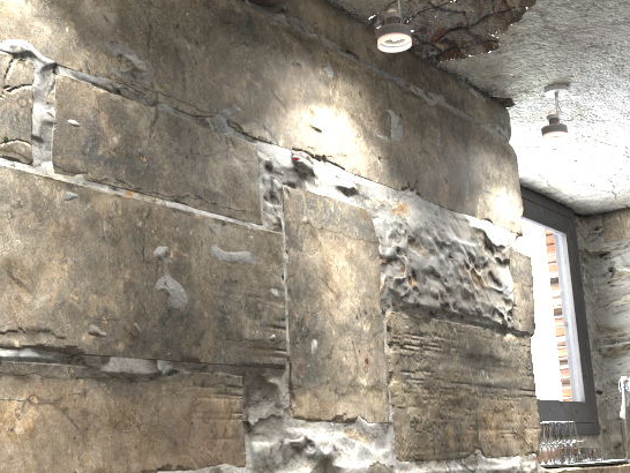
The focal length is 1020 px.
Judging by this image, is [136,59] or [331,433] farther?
[331,433]

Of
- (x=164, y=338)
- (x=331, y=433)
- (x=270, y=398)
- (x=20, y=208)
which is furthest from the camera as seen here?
(x=331, y=433)

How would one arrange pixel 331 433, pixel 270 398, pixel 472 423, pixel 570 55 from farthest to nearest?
pixel 570 55 → pixel 472 423 → pixel 331 433 → pixel 270 398

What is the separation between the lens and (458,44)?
8.75 ft

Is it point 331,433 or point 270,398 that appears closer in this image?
point 270,398

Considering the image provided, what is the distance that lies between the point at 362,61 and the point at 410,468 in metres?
0.95

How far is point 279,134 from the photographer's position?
82.2 inches

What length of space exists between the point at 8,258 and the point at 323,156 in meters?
0.91

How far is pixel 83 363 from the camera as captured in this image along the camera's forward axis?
1562 millimetres

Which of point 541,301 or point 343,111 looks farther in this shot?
point 541,301

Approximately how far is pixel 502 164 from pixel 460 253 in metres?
0.49

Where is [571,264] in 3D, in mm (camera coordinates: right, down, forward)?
(1097, 120, 4379)

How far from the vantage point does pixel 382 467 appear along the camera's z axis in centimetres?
219

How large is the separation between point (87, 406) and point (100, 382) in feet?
0.15

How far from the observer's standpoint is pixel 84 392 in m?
1.55

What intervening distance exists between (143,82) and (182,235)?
275 millimetres

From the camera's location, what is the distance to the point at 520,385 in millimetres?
2853

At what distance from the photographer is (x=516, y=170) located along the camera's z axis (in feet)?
10.2

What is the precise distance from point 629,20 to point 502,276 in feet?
2.52

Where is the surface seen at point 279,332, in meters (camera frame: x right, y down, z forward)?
(-0.07, 0.18, 1.97)

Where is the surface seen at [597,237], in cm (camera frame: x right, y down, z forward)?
(127, 0, 460)

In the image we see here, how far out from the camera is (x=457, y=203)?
2724 mm

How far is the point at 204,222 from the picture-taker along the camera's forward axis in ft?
6.03
